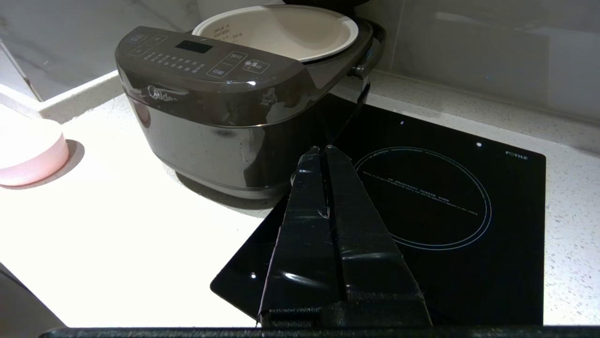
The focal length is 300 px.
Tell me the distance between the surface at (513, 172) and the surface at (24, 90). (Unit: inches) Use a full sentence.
The Euclidean distance from the surface at (513, 172) to the surface at (24, 90) measures 32.1 inches.

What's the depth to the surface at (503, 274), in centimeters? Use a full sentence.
Looking through the camera, the surface at (503, 274) is about 33.2 centimeters away.

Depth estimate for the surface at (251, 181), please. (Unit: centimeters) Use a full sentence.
The surface at (251, 181) is at a depth of 34.9 centimeters.

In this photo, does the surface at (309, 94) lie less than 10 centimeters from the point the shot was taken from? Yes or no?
no

